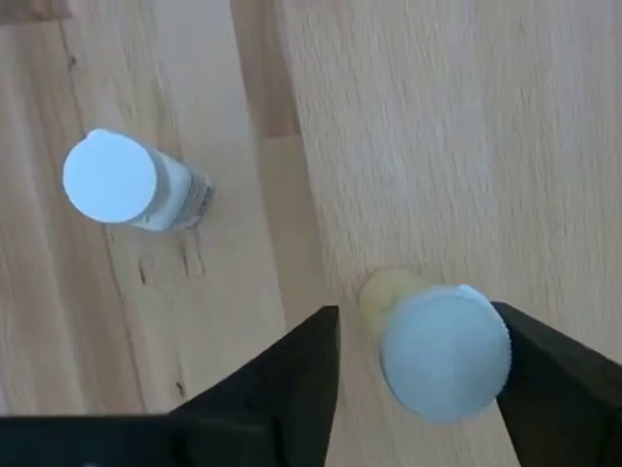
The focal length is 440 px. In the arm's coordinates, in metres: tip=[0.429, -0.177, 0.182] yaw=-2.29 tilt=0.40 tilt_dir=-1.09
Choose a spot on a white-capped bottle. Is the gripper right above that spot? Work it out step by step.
White-capped bottle: at (443, 351)
Where the gripper would land: (414, 324)
Error right in the image ≈ -0.001 m
Error up in the image ≈ -0.001 m
Image right, in the arm's axes = (cos(yaw), sin(yaw)) = (cos(-2.29), sin(-2.29)) = (-0.659, -0.752)
Image up, in the arm's axes = (-sin(yaw), cos(yaw)) = (0.752, -0.659)
Move = error right × image right + error up × image up = -0.001 × (-0.659, -0.752) + (-0.001) × (0.752, -0.659) = (0.000, 0.001) m
New position = tip + move = (0.429, -0.177) + (0.000, 0.001) = (0.429, -0.176) m
Length of the move = √(0.000² + 0.001²) = 0.001 m
Lined up (within 0.02 m)? 0.001 < 0.02, so yes
